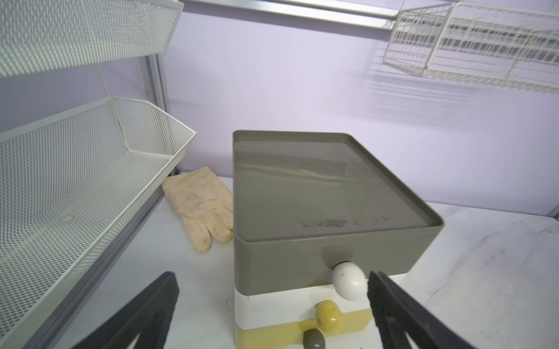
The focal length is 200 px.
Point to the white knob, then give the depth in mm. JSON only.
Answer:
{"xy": [347, 283], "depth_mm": 166}

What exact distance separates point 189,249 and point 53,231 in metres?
0.19

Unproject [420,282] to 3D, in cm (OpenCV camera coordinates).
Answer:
(28.0, 19.9, 37.5)

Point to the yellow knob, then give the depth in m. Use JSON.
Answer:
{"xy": [328, 314], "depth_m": 0.205}

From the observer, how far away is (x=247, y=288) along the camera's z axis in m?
0.17

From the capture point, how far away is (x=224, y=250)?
0.38 meters

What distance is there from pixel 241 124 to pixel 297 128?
0.15 metres

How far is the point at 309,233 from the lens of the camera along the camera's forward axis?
0.17m

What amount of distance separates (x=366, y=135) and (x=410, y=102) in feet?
0.39

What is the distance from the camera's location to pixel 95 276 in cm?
31.1

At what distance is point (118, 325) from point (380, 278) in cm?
10.0

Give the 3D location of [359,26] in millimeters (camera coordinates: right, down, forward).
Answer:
(164, -263, 379)

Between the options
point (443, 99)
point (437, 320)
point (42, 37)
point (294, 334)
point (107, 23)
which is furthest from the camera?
point (443, 99)

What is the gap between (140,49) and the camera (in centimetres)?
23.0

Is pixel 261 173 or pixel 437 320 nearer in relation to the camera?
pixel 437 320

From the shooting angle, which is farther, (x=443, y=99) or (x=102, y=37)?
(x=443, y=99)

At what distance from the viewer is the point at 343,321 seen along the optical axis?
264 mm

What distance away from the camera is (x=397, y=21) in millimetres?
363

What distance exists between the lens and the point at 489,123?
1.606ft
